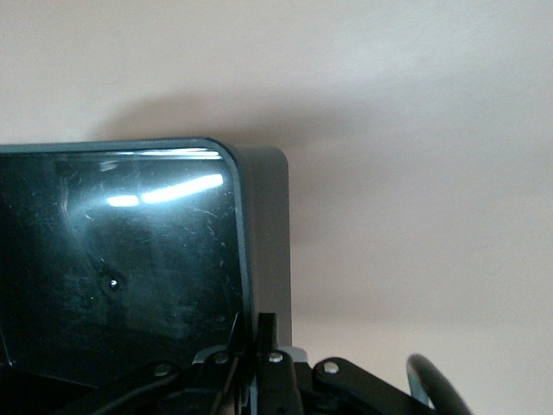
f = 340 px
**Question:** Give an estimate of the distance between the spot at pixel x=236, y=384 and the point at pixel x=259, y=259. A rough figure will do.
**Answer:** ~55 mm

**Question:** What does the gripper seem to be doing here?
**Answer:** It seems to be reaching toward or holding a dark, box-like object, though the exact task isn't clear.

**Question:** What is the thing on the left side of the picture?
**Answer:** A dark, glossy box-like object with rounded corners

**Question:** Please report the distance between the lens and the point at pixel x=259, y=259. A rough figure will do.
**Answer:** ~154 mm

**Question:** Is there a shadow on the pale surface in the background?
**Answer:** Yes, there is.

